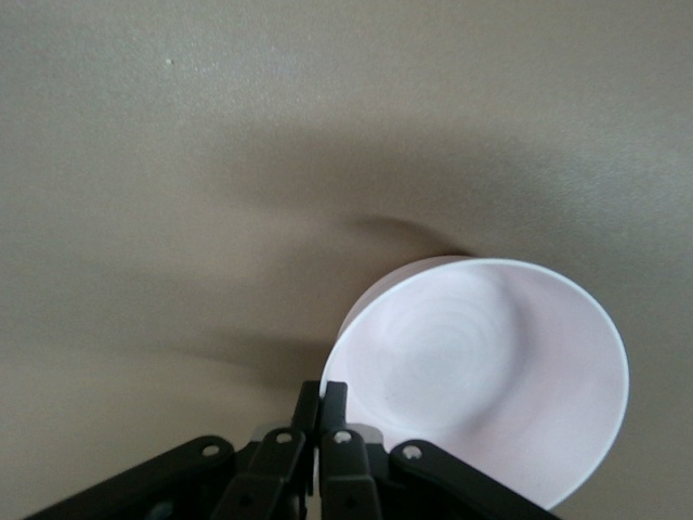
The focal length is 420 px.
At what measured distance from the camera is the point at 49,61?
154 millimetres

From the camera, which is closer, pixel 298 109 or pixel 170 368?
pixel 298 109

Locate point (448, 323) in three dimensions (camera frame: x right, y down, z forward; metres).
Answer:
(0.043, 0.026, 0.184)

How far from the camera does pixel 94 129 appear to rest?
6.36 inches

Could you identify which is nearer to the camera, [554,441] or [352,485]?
[352,485]

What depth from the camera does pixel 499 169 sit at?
17.2cm

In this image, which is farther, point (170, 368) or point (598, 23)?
point (170, 368)

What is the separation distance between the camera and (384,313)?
0.593ft

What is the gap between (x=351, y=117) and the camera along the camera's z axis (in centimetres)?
16.4

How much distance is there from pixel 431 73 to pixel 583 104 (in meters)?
0.063

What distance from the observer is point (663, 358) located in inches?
7.95

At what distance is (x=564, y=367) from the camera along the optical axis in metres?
0.171

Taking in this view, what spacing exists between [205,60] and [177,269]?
0.276ft

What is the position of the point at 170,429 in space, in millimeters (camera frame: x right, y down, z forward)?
(-87, 80, 202)

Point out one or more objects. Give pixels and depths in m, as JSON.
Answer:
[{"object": "pink bowl", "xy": [487, 374], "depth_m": 0.192}]

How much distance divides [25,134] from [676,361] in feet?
0.996

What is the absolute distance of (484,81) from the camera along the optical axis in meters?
0.162

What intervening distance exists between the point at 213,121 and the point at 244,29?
3.5 cm
